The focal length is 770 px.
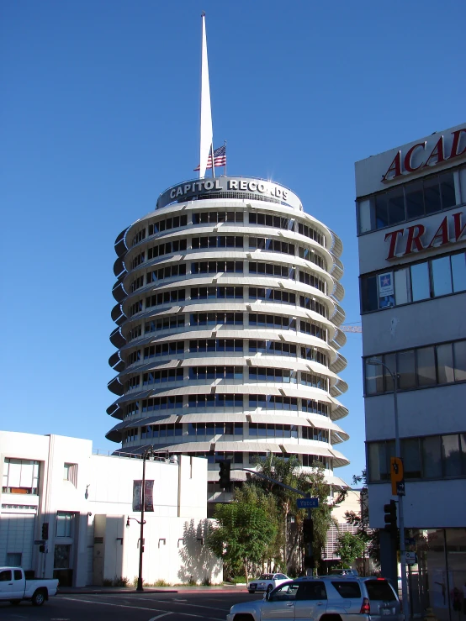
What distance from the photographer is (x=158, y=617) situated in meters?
32.5

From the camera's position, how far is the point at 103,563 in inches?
2297

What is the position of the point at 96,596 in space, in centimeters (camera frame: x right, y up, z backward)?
(-827, -1730, -4656)

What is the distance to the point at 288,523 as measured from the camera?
235ft

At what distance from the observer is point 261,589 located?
2069 inches

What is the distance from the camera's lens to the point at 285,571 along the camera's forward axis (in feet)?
227

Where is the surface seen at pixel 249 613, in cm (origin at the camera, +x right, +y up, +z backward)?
(53, -970, -2466)

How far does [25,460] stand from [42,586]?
18.7m

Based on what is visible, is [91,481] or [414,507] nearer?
[414,507]

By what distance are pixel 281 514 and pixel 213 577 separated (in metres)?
8.69

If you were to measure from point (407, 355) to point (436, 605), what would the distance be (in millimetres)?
11175

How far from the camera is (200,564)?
64.9 m

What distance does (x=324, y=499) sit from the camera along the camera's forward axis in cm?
7019

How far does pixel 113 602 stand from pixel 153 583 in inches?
773

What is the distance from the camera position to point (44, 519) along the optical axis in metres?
56.1

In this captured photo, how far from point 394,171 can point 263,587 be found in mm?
29732

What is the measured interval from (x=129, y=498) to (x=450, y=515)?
123 ft

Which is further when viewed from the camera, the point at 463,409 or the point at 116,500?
the point at 116,500

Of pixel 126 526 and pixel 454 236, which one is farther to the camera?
pixel 126 526

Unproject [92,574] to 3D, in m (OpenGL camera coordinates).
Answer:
(-10.73, -20.23, -58.97)

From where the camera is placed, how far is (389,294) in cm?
3847
